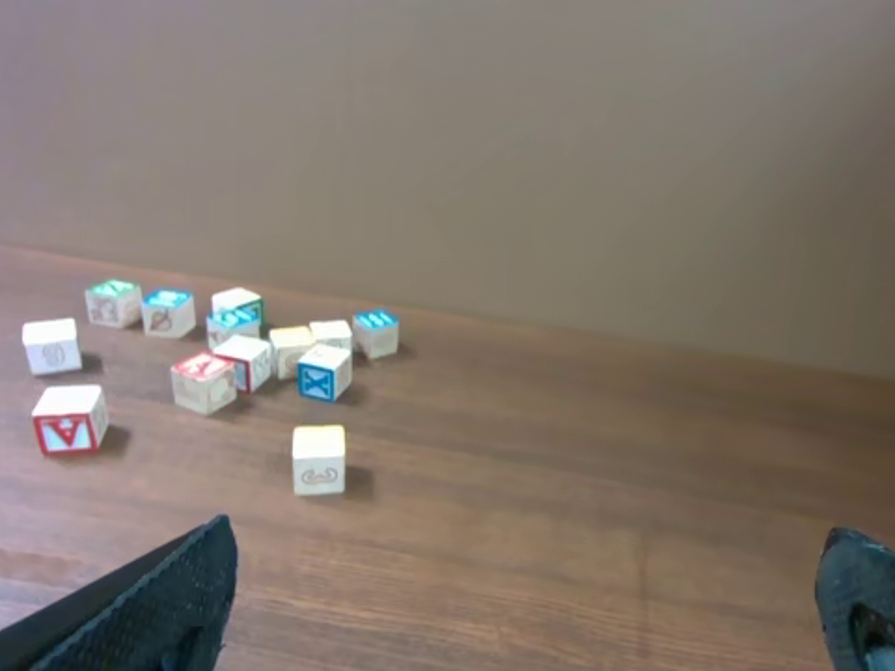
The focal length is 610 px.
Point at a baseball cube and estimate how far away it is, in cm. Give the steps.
Location: (112, 297)
Endpoints: (113, 280), (113, 327)
Size in pixels = 327 - 280 = 47 px
True size ≈ 4.1 cm
Depth = focal length × true size / size in pixels = 610 × 4.1 / 47 = 53.2 cm
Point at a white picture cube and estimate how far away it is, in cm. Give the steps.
Location: (319, 440)
Endpoints: (318, 425), (318, 492)
Size in pixels = 492 - 425 = 67 px
True size ≈ 4.0 cm
Depth = focal length × true size / size in pixels = 610 × 4.0 / 67 = 36.4 cm
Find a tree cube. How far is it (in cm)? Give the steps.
Location: (51, 336)
Endpoints: (48, 321), (55, 371)
Size in pixels = √((55 - 48)² + (371 - 321)²) = 50 px
True size ≈ 3.7 cm
Depth = focal length × true size / size in pixels = 610 × 3.7 / 50 = 45.1 cm
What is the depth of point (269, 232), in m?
0.622
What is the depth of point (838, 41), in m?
0.516
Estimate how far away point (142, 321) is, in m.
0.530
